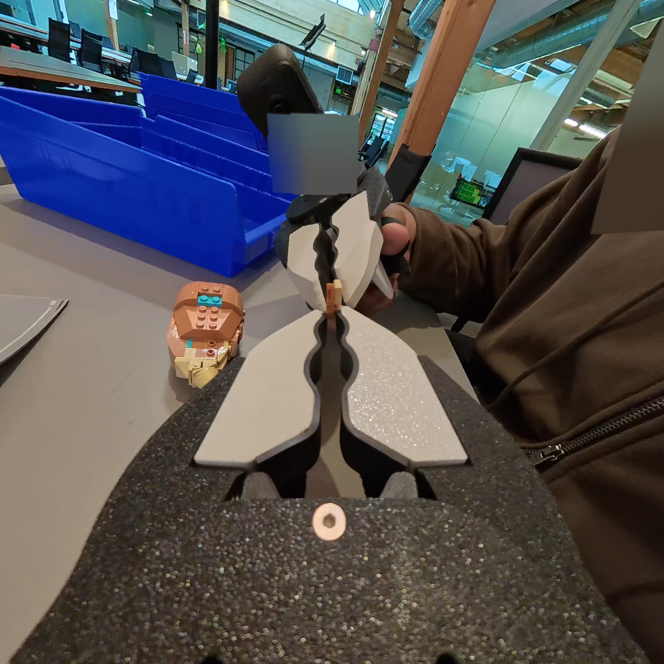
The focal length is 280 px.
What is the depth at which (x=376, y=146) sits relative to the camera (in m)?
3.88

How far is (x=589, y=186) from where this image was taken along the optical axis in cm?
24.1

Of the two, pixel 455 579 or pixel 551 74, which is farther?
pixel 551 74

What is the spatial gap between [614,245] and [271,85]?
27.4 centimetres

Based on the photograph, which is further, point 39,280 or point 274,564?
point 39,280

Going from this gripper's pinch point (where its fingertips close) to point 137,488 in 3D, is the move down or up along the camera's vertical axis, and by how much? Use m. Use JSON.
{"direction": "down", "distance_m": 0.042}

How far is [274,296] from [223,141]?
0.28 metres

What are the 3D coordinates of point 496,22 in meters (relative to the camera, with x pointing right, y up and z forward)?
(1.978, 3.709, 3.344)

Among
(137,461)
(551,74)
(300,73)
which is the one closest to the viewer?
(137,461)

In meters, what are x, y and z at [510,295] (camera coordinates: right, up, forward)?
(0.186, 0.038, 0.290)

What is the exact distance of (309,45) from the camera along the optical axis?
2957 mm

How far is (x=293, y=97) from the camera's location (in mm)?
183

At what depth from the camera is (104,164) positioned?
0.870ft

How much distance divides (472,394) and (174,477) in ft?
0.92

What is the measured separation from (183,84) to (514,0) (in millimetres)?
4668

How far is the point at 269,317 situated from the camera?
0.28 metres

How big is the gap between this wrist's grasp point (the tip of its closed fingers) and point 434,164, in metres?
4.88

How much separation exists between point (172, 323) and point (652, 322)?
317 millimetres

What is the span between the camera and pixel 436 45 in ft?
4.24

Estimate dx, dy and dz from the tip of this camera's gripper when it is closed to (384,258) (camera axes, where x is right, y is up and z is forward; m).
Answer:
(0.040, 0.045, 0.062)

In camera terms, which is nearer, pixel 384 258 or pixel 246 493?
pixel 246 493

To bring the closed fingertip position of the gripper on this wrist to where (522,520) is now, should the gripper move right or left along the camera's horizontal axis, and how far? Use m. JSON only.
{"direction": "right", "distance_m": 0.037}

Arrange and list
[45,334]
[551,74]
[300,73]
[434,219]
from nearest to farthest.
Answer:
[300,73] < [45,334] < [434,219] < [551,74]

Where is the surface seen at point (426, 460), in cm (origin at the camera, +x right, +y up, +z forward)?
(2.2, -2.9, 6.4)

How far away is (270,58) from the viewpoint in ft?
0.56

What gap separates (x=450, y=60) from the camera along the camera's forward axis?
128.7 cm

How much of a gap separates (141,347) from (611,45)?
344.6cm
